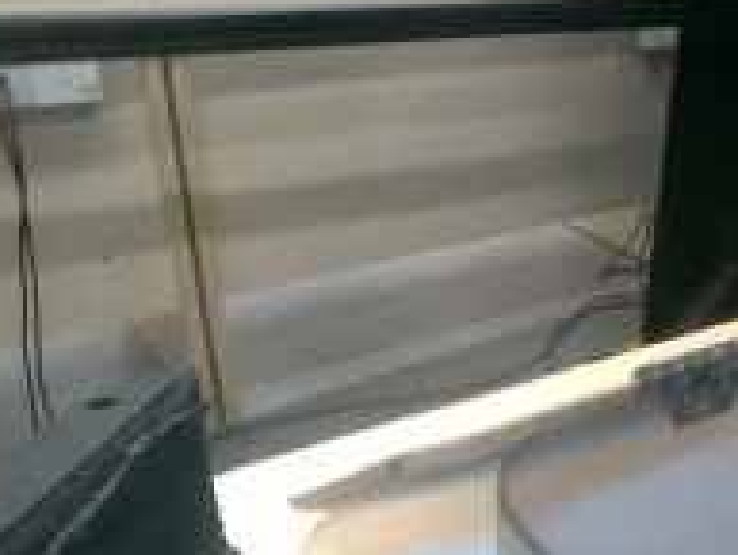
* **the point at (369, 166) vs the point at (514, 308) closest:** point at (369, 166)
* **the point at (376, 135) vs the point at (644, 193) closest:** point at (376, 135)
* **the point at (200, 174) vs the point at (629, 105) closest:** point at (200, 174)
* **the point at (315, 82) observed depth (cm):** 137
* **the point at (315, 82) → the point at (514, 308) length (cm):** 79
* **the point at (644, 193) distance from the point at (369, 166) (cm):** 67
